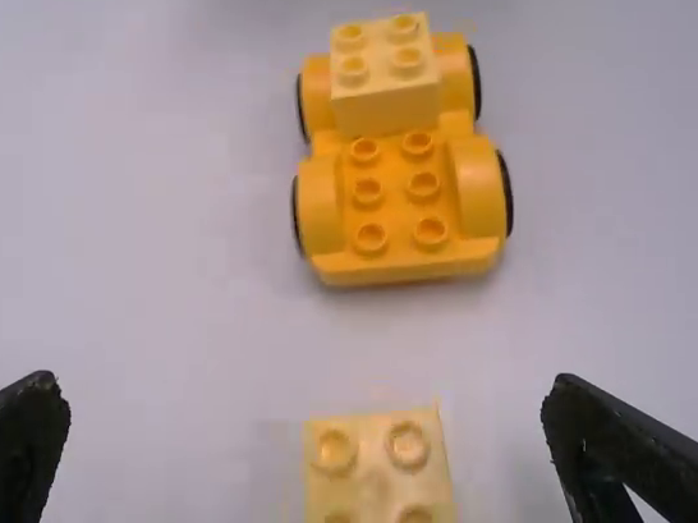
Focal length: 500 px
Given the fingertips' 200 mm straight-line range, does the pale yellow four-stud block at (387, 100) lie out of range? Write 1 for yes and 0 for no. 0
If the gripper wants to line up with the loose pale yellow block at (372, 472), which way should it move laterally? right
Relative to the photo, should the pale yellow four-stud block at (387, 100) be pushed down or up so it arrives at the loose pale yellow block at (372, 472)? down
